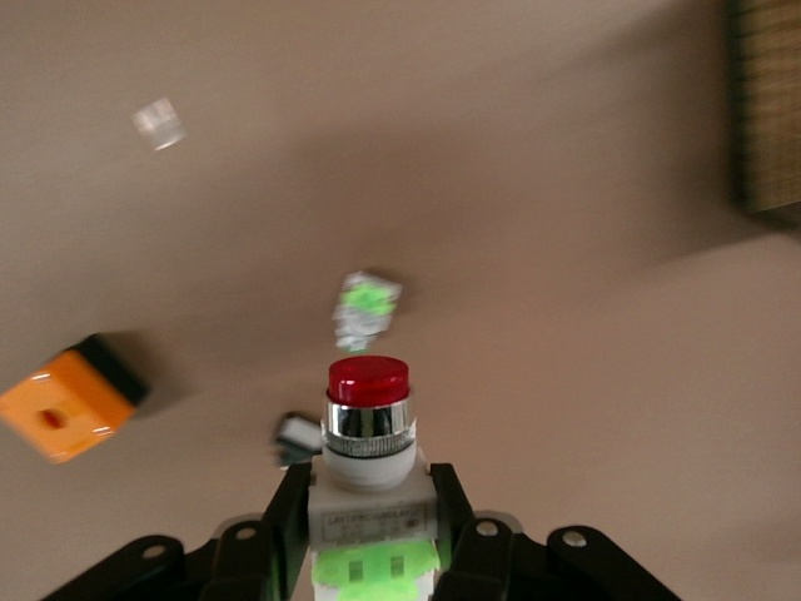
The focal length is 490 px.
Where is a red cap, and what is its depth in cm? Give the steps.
Position in the image: (368, 381)
Edge pixels: (329, 381), (407, 381)
Span in pixels = 407 - 329 = 78 px
Physical span: about 2.2 cm
Distance from the camera = focal length * physical span / span in pixels = 490 * 2.2 / 78 = 13.8 cm
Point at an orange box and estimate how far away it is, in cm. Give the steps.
Position in the image: (73, 403)
Edge pixels: (47, 364), (100, 440)
Span in pixels = sqrt((100 - 47)^2 + (440 - 364)^2) = 93 px
Physical span: about 7.7 cm
Distance from the camera = focal length * physical span / span in pixels = 490 * 7.7 / 93 = 40.6 cm
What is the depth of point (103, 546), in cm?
58.0
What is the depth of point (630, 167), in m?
0.348
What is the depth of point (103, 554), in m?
0.587
